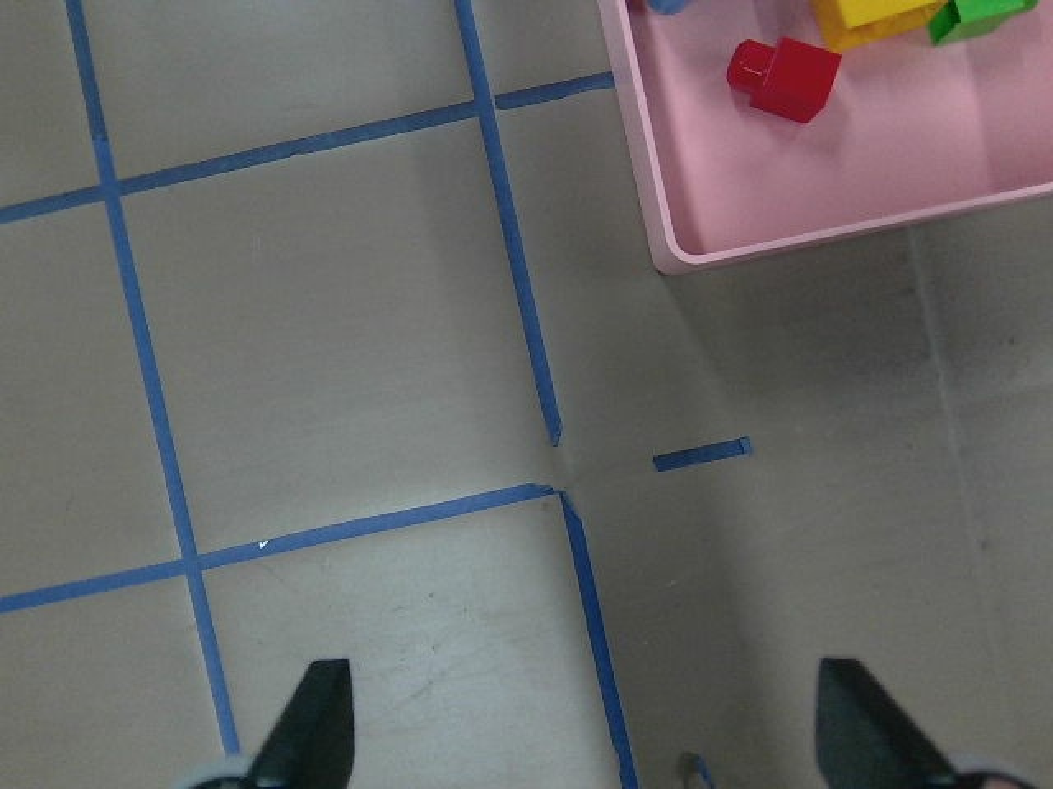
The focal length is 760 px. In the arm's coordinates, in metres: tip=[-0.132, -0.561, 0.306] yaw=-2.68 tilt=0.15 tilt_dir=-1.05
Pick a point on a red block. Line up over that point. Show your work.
Red block: pixel (787, 78)
Spot straight below the gripper: (560, 507)
Gap right in the picture ≈ 0.136 m
Gap up in the picture ≈ 0.248 m
Picture right, in the arm's axes = (cos(yaw), sin(yaw)) = (cos(-2.68), sin(-2.68)) = (-0.895, -0.445)
Picture up, in the arm's axes = (-sin(yaw), cos(yaw)) = (0.445, -0.895)
Move = gap right * picture right + gap up * picture up = 0.136 * (-0.895, -0.445) + 0.248 * (0.445, -0.895) = (-0.011, -0.282) m
New position = tip + move = (-0.132, -0.561) + (-0.011, -0.282) = (-0.143, -0.843) m
Length of the move = sqrt((-0.011)^2 + (-0.282)^2) = 0.282 m
Lined up before the move (within 0.02 m)? 0.282 >= 0.02, so no
